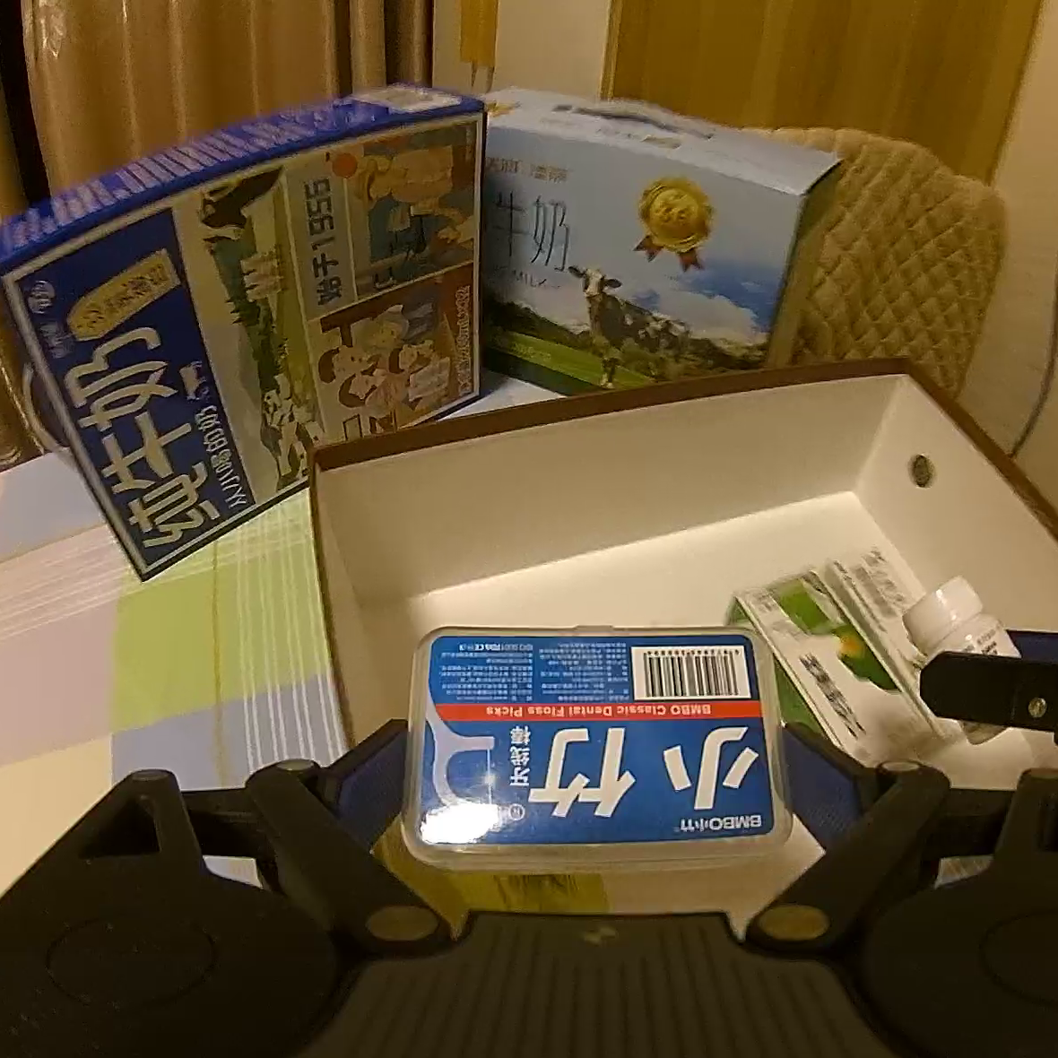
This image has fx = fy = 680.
est. length of the blue plastic floss-pick case at (593, 745) = 8.0 cm
proximity winner the blue plastic floss-pick case at (593, 745) vs the white open box at (615, 485) = the blue plastic floss-pick case
